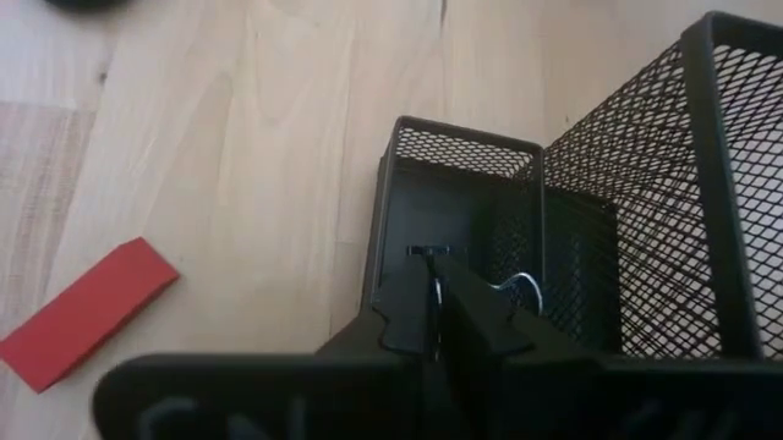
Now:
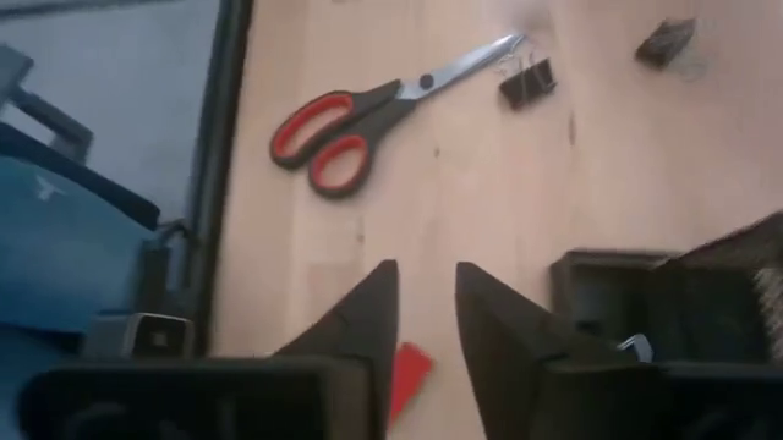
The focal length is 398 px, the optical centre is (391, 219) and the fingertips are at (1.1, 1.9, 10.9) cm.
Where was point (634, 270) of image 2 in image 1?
[485, 176]
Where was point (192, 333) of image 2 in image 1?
out of view
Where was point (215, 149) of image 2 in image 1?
out of view
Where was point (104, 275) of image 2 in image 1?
out of view
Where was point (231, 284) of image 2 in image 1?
out of view
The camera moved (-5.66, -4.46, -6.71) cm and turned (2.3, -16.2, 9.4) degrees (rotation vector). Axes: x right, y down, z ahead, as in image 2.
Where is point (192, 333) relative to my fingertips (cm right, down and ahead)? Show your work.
Same point in image 1: out of view, so can't triangulate
Estimated depth: about 22.7 cm
Right of the camera: about -11.5 cm
Down from the camera: about 6.5 cm
From the fingertips = (right, down, depth) - fingertips = (-11.5, 6.5, 22.7) - (1.1, 1.9, 10.9) = (-12.6, 4.6, 11.8) cm
Is that point where the fingertips would close? no
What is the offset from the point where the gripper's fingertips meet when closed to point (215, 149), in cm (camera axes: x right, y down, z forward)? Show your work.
Same point in image 1: out of view, so can't triangulate
Estimated depth: about 27.2 cm
Right of the camera = (x - centre x) * depth / focal length = (215 - 391) * 27.2 / 398 = -12.0 cm
Down from the camera = (y - centre y) * depth / focal length = (149 - 219) * 27.2 / 398 = -4.8 cm
From the fingertips = (right, down, depth) - fingertips = (-12.0, -4.8, 27.2) - (1.1, 1.9, 10.9) = (-13.1, -6.7, 16.3) cm
Is that point where the fingertips would close? no
